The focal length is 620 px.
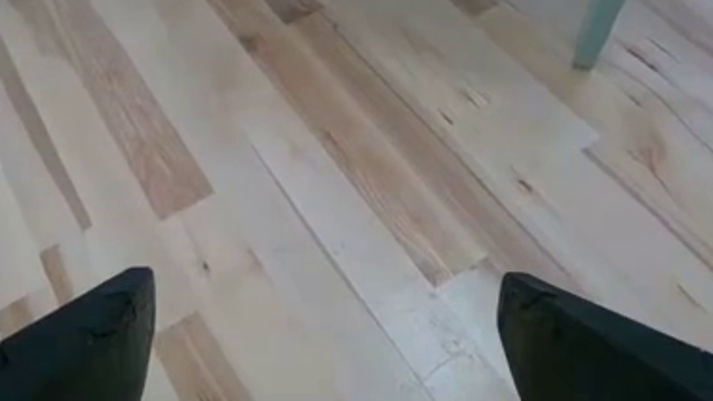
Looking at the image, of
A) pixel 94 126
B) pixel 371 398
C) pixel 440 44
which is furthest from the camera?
pixel 440 44

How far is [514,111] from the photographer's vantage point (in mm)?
495

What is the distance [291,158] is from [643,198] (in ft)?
0.818

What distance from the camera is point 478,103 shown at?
0.497 metres

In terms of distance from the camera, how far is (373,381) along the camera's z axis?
1.272ft

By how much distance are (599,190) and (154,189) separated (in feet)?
1.053

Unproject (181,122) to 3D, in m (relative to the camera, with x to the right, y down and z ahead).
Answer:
(-0.141, -0.063, 0.481)

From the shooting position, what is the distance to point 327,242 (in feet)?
1.421

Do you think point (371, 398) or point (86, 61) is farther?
point (86, 61)

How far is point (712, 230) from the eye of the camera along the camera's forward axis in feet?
1.470

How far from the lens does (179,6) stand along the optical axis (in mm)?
545

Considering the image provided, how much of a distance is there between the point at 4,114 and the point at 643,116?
507mm

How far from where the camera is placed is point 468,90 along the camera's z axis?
1.652ft

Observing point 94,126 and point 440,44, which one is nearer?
point 94,126

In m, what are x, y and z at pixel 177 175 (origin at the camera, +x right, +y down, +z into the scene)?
(-0.136, -0.019, 0.455)

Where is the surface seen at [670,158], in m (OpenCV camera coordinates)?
(0.223, -0.030, 0.476)

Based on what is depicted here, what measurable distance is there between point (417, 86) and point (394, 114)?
34 mm

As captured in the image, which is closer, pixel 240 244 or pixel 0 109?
pixel 240 244

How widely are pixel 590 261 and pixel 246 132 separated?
0.858ft

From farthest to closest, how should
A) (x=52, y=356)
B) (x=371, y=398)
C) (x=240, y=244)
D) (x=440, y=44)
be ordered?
(x=440, y=44)
(x=240, y=244)
(x=371, y=398)
(x=52, y=356)

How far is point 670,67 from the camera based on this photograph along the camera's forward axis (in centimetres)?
52.0

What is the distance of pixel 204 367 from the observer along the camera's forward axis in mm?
386

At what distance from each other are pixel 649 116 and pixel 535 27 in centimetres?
11.7
